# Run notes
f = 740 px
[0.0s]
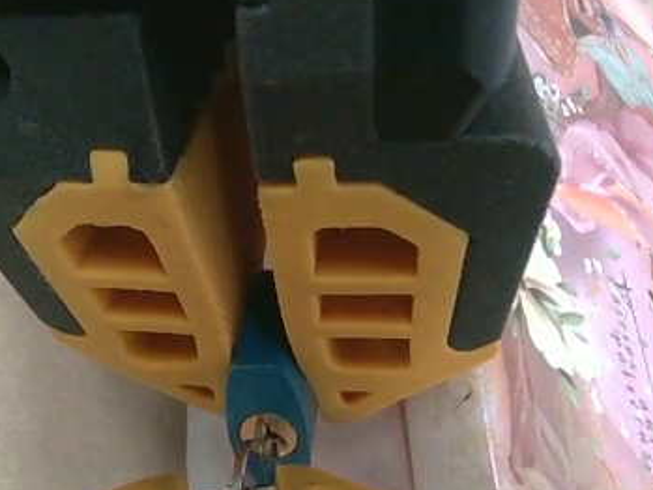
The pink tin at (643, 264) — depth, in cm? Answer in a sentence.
In this image, the depth of the pink tin at (643, 264) is roughly 18.2 cm.

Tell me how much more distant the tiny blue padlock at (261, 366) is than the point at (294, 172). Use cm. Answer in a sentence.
The tiny blue padlock at (261, 366) is farther from the camera than the point at (294, 172) by 3.1 cm.

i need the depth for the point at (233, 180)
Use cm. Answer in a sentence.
From where the picture was taken, the point at (233, 180) is about 9.2 cm away.

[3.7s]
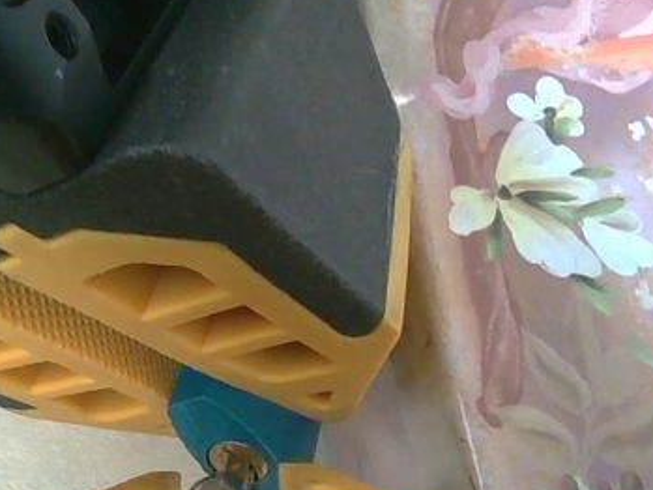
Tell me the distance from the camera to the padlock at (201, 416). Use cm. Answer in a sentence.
The camera sees the padlock at (201, 416) at a depth of 9.3 cm.

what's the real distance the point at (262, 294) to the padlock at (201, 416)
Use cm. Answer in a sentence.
The Euclidean distance from the point at (262, 294) to the padlock at (201, 416) measures 3.2 cm.

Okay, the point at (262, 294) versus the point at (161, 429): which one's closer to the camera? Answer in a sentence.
In this photo, of the point at (262, 294) and the point at (161, 429), the one closer to the camera is the point at (262, 294).

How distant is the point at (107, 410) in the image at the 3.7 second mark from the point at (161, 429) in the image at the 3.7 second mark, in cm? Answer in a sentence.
The point at (161, 429) in the image at the 3.7 second mark and the point at (107, 410) in the image at the 3.7 second mark sit about 0.9 cm from each other.

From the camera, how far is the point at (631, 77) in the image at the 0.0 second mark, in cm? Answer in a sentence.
From the lens, the point at (631, 77) in the image at the 0.0 second mark is about 22.6 cm away.

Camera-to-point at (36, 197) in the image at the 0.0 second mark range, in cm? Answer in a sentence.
The point at (36, 197) in the image at the 0.0 second mark appears at a camera distance of 6.9 cm.

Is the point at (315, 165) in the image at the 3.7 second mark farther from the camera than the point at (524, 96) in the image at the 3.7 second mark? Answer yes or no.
No.

